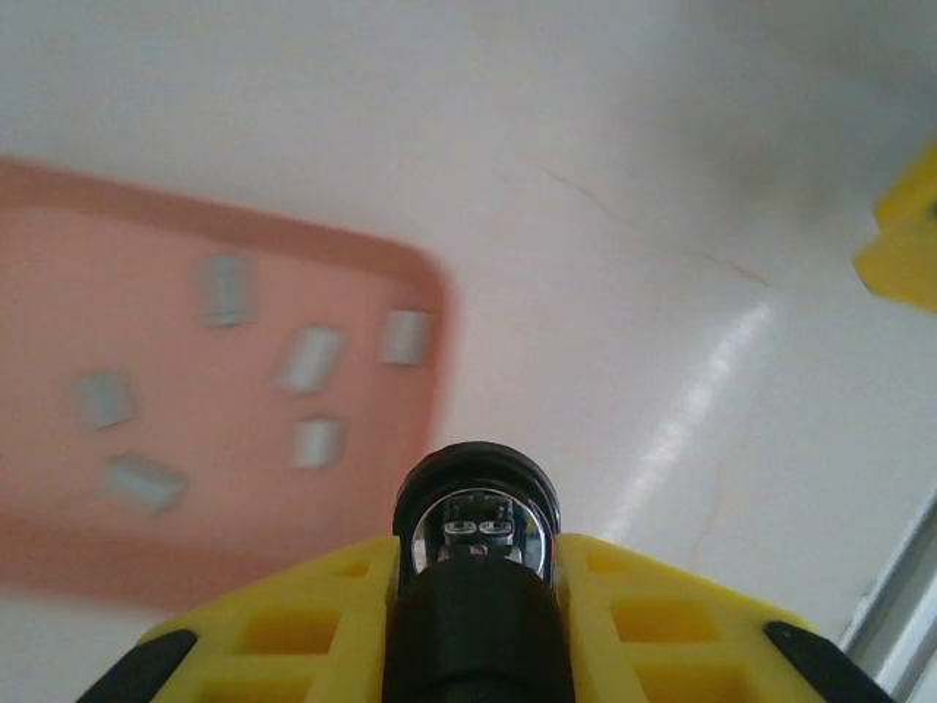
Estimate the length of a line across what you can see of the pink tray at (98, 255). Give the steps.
Actual span: about 15.5 cm
Edges: (164, 606), (230, 207)
Span in the image = sqrt((230 - 164)^2 + (606 - 207)^2) = 404 px
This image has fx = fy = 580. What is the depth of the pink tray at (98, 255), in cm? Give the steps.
Distance from the camera = focal length * actual span / span in the image = 580 * 15.5 / 404 = 22.3 cm
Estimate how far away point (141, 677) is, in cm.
5.5
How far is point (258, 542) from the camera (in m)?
0.220
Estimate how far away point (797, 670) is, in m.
0.055
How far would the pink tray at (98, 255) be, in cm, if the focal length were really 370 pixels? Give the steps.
Distance from the camera = focal length * actual span / span in the image = 370 * 15.5 / 404 = 14.2 cm
